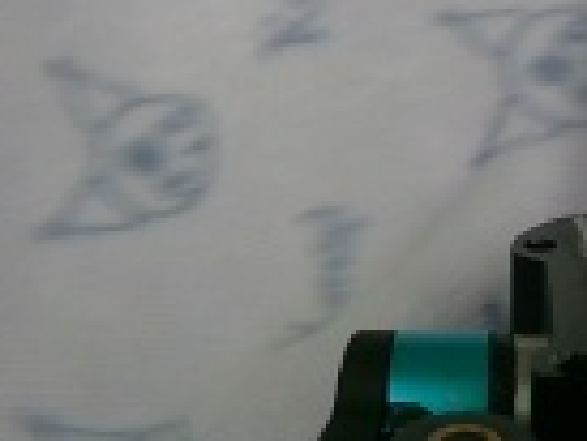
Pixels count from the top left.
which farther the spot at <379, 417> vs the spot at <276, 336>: the spot at <276, 336>
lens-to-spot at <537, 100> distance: 6.3 inches
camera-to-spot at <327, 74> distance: 7.0 inches
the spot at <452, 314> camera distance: 5.8 inches
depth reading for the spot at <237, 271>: 6.7 inches
